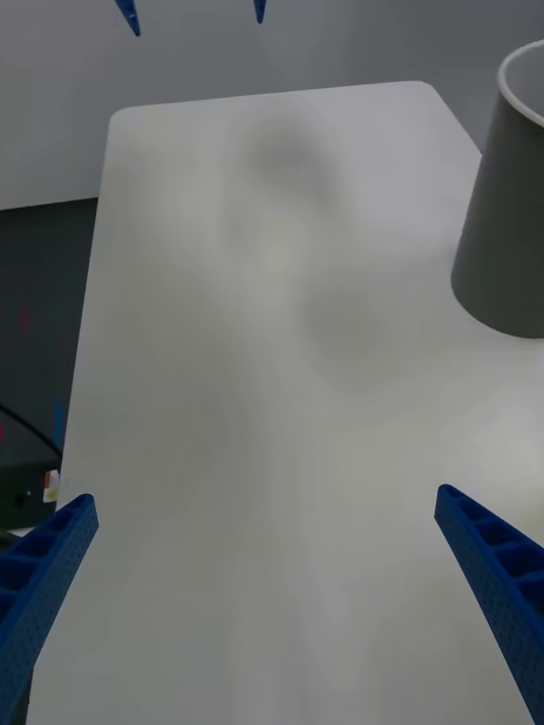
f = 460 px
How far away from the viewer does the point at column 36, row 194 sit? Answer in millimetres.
1839 mm.
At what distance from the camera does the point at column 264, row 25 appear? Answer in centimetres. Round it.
155 cm.
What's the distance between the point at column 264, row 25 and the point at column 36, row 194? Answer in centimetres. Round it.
107 cm.
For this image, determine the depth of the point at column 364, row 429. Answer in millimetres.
459 mm.
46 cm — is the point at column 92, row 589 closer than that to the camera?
Yes.
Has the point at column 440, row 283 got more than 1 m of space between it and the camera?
No.
